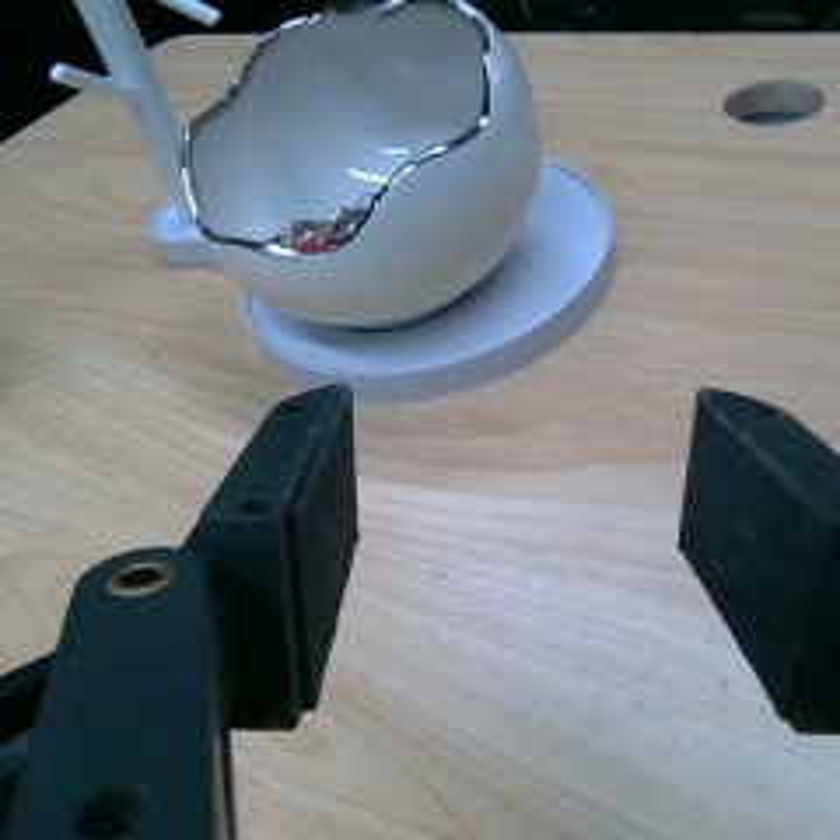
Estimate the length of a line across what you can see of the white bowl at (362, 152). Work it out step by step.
True size ≈ 13.2 cm
Opposite edges: (190, 196), (535, 139)
Size in the image = √((535 − 190)² + (196 − 139)²) = 350 px
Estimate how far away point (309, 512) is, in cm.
7.9
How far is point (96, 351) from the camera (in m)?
0.36
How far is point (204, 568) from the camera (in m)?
0.07
